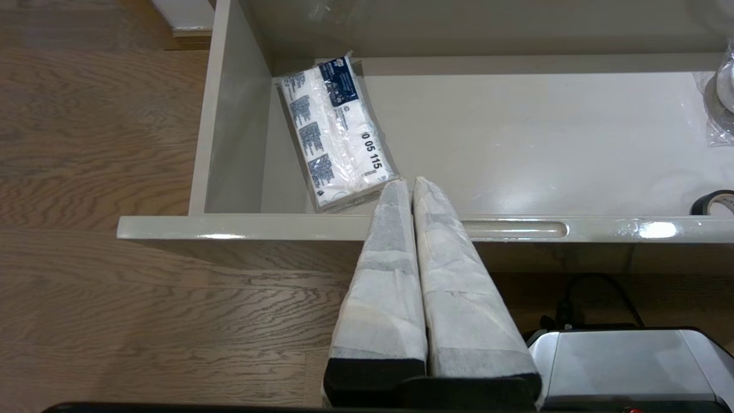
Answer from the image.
Operator: how far the spot at 196,291 from the slot-shaped notch at 513,230
1. 0.179 m 2. 1.718 m 3. 0.808 m 4. 0.380 m
Robot: 3
Operator: Which one is closer to the lens, the spot at 196,291 or the slot-shaped notch at 513,230, in this image?
1. the spot at 196,291 2. the slot-shaped notch at 513,230
Robot: 2
Operator: How far is it from the spot at 407,127 over to the spot at 220,365?
1. 0.375 m 2. 2.092 m 3. 0.665 m 4. 1.179 m
Robot: 3
Operator: which of the spot at 24,153 and the spot at 222,156 does the camera see from farther away
1. the spot at 222,156 2. the spot at 24,153
Robot: 2
Operator: Is it the spot at 220,365 or the spot at 407,127 that's farther from the camera?
1. the spot at 407,127 2. the spot at 220,365
Robot: 2
Operator: For this image, determine the depth of the spot at 160,23.
1. 1.040 m 2. 1.984 m
Robot: 1
Operator: Please estimate how far the spot at 95,120 lies from the spot at 160,23.
1. 0.905 m 2. 1.558 m 3. 0.525 m 4. 0.305 m
Robot: 4
Operator: Estimate the camera's range to the spot at 95,120.
1. 1.057 m 2. 1.642 m
Robot: 1
